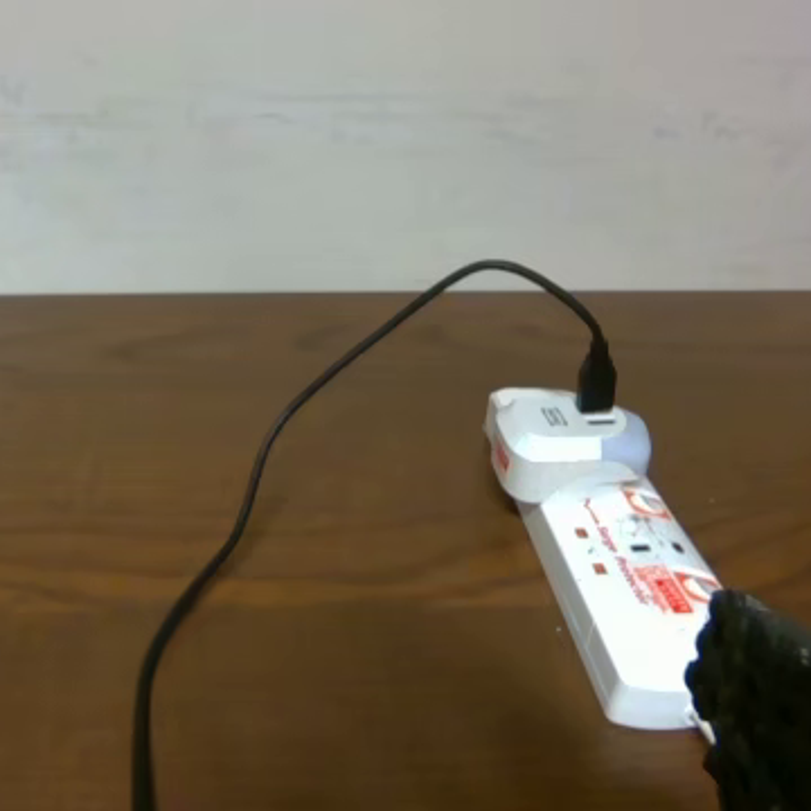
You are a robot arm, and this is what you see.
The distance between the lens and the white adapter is three hundred one millimetres.
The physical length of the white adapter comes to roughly one hundred fifty-nine millimetres.
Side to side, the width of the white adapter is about sixty-four millimetres.
